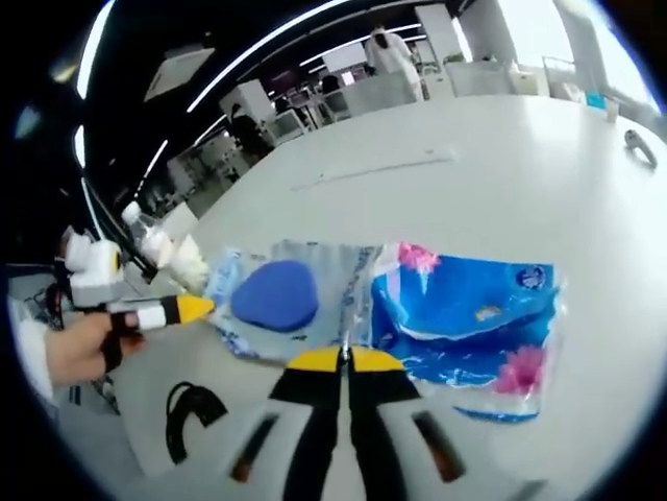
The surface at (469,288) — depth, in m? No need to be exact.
0.12
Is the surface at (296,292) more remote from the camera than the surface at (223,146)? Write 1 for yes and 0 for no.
0
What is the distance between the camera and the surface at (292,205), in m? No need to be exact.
0.35
